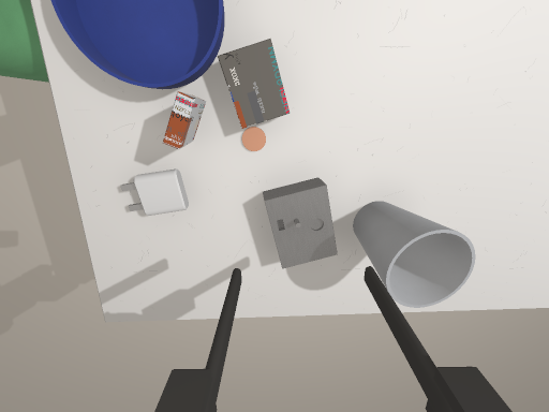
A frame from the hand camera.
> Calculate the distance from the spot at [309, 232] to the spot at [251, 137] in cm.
11.5 centimeters
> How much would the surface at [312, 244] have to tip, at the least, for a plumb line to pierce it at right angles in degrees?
0 degrees
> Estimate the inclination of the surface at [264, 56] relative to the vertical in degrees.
90 degrees
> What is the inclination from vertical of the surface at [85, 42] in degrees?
2 degrees
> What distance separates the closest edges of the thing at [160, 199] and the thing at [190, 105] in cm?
3.2 centimeters
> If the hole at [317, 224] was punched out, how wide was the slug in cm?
1.4 centimeters
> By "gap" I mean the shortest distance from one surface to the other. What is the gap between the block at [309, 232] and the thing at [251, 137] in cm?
4.4 centimeters
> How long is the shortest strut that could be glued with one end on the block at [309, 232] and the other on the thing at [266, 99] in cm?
7.1 centimeters
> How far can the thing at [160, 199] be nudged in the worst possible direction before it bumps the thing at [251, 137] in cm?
7.0 centimeters
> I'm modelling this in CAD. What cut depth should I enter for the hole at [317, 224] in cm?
0.3 centimeters
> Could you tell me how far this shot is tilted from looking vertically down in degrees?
22 degrees
